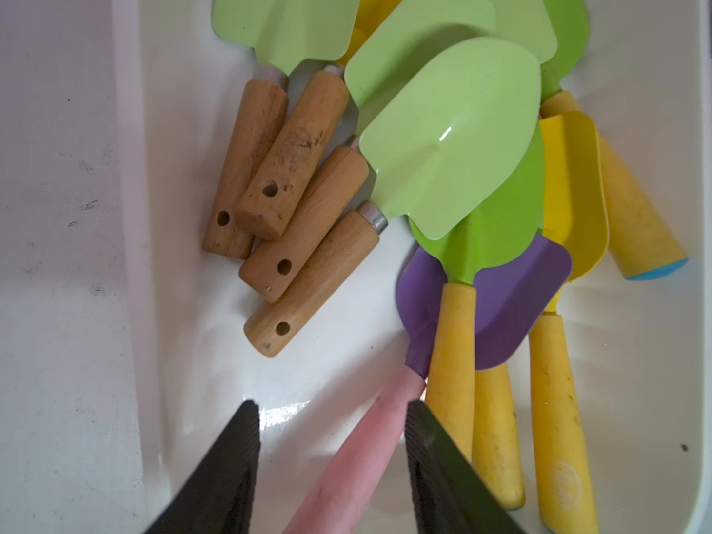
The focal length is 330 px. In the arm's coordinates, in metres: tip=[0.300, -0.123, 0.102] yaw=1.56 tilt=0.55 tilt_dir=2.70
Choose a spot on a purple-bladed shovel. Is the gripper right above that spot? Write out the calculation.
Purple-bladed shovel: pixel (514, 304)
Going straight down, the gripper lands at: (291, 340)
Gap right in the picture ≈ 0.120 m
Gap up in the picture ≈ 0.017 m
Picture right, in the arm's axes = (cos(yaw), sin(yaw)) = (cos(1.56), sin(1.56)) = (0.011, 1.000)
Picture up, in the arm's axes = (-sin(yaw), cos(yaw)) = (-1.000, 0.011)
Move = gap right × picture right + gap up × picture up = 0.120 × (0.011, 1.000) + 0.017 × (-1.000, 0.011) = (-0.016, 0.120) m
New position = tip + move = (0.300, -0.123) + (-0.016, 0.120) = (0.284, -0.003) m
Distance to move = √((-0.016)² + 0.120²) = 0.121 m
Lined up (within 0.02 m)? 0.121 ≥ 0.02, so no
